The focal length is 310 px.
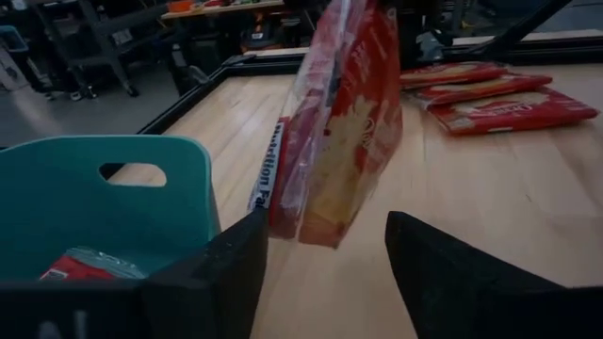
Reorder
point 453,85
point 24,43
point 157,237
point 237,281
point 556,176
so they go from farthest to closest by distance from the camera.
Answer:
point 24,43 > point 453,85 > point 556,176 > point 157,237 > point 237,281

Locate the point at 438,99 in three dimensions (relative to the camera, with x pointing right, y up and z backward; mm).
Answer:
(185, 100, -417)

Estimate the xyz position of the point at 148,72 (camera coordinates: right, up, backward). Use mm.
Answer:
(-2025, 1307, -3951)

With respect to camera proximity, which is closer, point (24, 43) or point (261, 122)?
point (261, 122)

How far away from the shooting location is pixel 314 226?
0.454 ft

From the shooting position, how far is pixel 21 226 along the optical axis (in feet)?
0.755

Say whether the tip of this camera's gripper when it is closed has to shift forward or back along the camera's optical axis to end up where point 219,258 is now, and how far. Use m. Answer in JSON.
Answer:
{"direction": "back", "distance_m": 0.041}

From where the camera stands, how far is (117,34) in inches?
138.07

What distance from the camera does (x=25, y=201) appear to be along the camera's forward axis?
0.231 metres

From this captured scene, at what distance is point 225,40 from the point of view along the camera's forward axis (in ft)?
9.160

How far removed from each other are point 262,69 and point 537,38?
547mm

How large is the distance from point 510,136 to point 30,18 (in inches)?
176.67

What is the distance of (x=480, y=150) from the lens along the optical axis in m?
0.353

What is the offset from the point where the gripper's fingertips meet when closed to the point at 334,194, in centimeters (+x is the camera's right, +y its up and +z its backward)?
(0.4, 0.9, -3.0)

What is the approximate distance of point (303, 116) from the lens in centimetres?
13.1

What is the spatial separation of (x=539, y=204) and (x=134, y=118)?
10.200 feet

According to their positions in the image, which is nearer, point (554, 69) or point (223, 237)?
point (223, 237)

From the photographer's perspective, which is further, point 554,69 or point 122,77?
point 122,77

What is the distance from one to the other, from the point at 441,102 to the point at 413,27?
0.648 ft

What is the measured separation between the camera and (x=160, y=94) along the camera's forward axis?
10.534ft

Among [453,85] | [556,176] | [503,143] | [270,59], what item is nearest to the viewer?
[556,176]

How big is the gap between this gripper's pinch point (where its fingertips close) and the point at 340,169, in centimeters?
3.6

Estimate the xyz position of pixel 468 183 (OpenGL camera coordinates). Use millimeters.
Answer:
(169, -11, -311)

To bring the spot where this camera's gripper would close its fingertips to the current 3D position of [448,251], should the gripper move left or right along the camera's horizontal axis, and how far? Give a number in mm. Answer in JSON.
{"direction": "right", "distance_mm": 24}

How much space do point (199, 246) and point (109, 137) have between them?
10.9cm

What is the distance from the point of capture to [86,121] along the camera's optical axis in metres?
2.870

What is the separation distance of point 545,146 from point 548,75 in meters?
0.225
